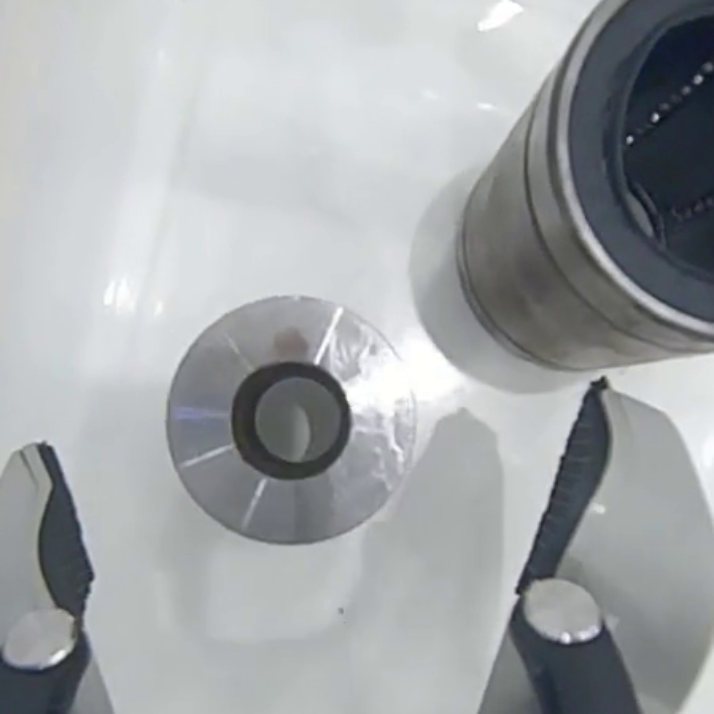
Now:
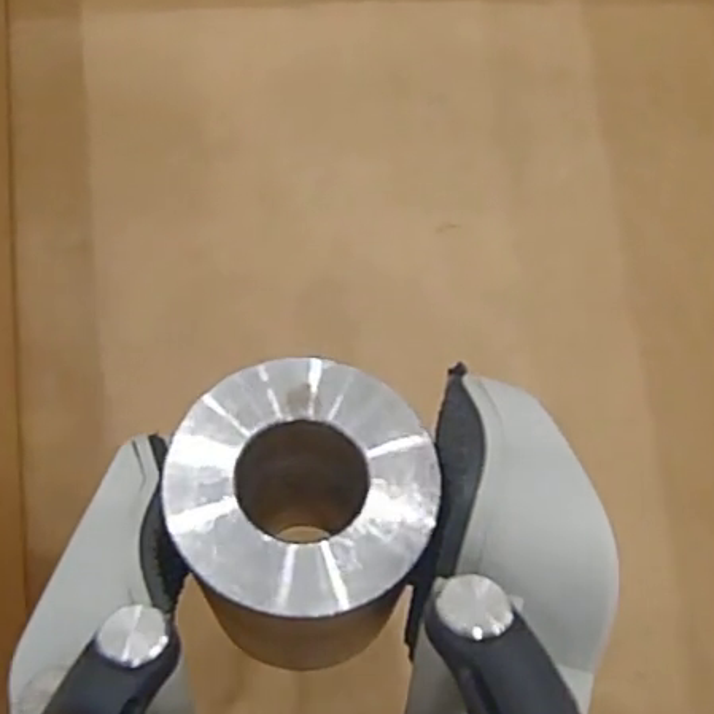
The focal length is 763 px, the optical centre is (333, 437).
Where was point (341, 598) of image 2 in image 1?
moved
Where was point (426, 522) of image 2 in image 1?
moved
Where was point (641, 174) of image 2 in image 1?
out of view
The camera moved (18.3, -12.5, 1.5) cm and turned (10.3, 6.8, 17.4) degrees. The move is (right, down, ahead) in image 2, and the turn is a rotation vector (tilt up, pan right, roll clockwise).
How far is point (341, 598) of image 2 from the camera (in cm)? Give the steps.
Match in image 1: it moved, so can't triangulate
Depth ≈ 10.0 cm
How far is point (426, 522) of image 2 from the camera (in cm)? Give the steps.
Match in image 1: it moved, so can't triangulate
Depth ≈ 10.5 cm
